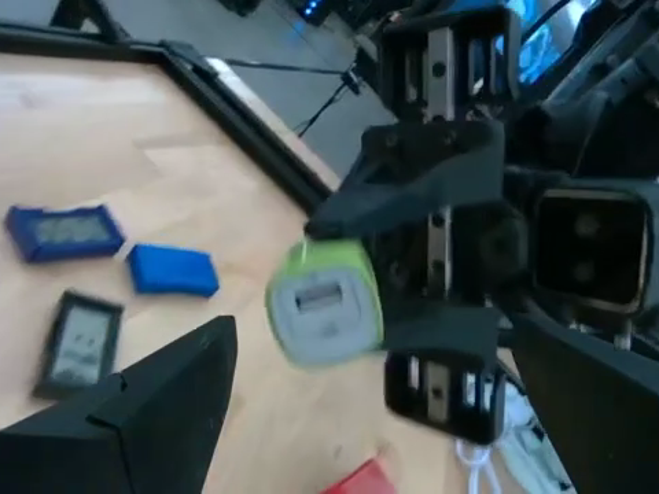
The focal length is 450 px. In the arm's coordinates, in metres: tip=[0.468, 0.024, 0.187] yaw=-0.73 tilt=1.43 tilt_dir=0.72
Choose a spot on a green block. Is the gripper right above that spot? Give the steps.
Green block: pixel (326, 302)
Spot straight below the gripper: (361, 338)
Gap right in the picture ≈ -0.011 m
Gap up in the picture ≈ 0.005 m
Picture right, in the arm's axes = (cos(yaw), sin(yaw)) = (cos(-0.73), sin(-0.73)) = (0.745, -0.667)
Picture up, in the arm's axes = (-sin(yaw), cos(yaw)) = (0.667, 0.745)
Move = gap right × picture right + gap up × picture up = -0.011 × (0.745, -0.667) + 0.005 × (0.667, 0.745) = (-0.005, 0.011) m
Target = tip + move = (0.468, 0.024) + (-0.005, 0.011) = (0.463, 0.035) m
Length of the move = √((-0.005)² + 0.011²) = 0.012 m
Lined up (within 0.02 m)? 0.012 < 0.02, so yes
